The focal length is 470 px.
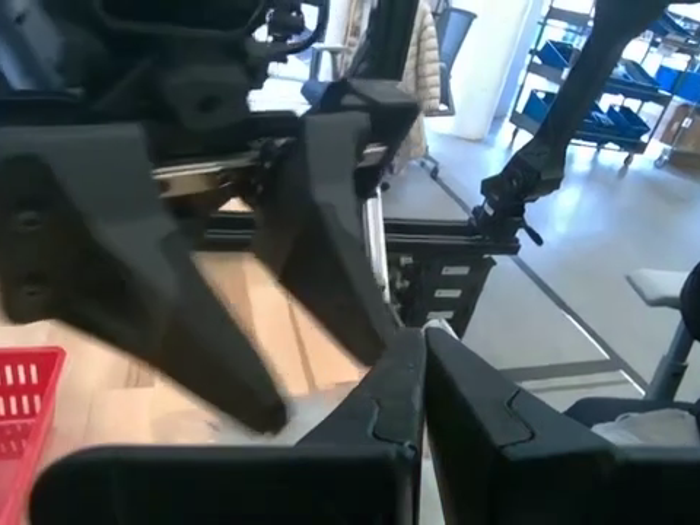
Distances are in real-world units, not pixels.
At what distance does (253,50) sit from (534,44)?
4.541 meters

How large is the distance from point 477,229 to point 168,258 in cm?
66.0

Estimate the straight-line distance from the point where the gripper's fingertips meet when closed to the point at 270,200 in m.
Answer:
0.076

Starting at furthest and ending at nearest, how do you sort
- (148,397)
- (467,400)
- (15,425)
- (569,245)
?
1. (569,245)
2. (148,397)
3. (15,425)
4. (467,400)

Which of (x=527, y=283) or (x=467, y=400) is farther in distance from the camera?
(x=527, y=283)

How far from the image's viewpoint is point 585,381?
70.00 inches

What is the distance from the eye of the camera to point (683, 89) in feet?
14.803

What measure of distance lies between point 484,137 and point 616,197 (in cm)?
132.5

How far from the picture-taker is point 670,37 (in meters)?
4.434

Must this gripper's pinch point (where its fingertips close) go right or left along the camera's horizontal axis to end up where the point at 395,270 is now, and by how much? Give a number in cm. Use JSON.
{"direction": "right", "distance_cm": 4.9}

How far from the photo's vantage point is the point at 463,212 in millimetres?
3022

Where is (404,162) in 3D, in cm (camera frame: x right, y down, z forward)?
(37.9, -68.2, 322.0)

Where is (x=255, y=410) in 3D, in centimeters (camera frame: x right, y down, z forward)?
(-2.0, 3.2, 10.2)

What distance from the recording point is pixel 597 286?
8.154 feet

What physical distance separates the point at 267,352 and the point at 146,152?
361mm

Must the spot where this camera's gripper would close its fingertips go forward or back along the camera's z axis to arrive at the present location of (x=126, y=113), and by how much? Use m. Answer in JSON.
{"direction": "forward", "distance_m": 0.025}

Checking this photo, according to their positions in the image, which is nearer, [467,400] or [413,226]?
[467,400]

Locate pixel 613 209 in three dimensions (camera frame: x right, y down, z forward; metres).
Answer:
(2.151, -0.435, 3.696)

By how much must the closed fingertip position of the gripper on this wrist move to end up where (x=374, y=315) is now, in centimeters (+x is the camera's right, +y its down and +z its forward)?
(-1.2, -0.6, 1.8)

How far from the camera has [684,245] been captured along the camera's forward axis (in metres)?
3.264

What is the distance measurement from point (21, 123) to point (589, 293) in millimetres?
2668

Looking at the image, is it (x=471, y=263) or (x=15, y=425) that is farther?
(x=471, y=263)

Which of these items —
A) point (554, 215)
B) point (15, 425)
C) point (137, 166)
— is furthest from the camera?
point (554, 215)

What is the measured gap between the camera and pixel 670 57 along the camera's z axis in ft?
14.684

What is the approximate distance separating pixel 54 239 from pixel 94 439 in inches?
11.68

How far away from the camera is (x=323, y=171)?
14.2 cm

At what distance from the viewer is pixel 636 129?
4.588 metres
